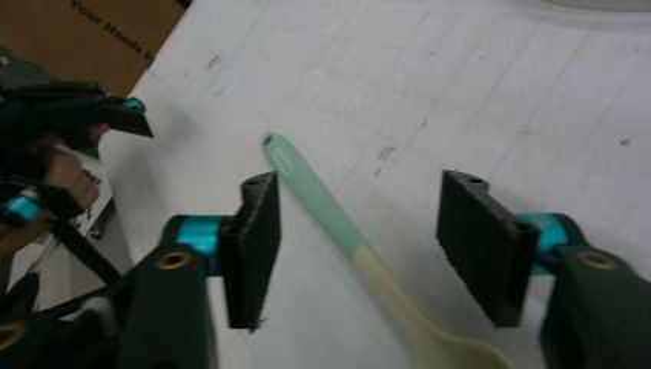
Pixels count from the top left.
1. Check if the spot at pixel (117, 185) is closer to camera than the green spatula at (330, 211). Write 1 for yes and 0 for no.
0
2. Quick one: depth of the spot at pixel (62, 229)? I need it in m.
It's 0.345 meters away.
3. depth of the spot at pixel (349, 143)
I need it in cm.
17.1 centimeters, roughly.
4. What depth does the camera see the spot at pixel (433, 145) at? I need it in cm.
Looks like 14.1 centimeters.
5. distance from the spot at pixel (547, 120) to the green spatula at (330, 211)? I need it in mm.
94 millimeters or so.
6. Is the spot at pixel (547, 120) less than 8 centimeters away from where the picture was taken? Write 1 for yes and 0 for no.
0
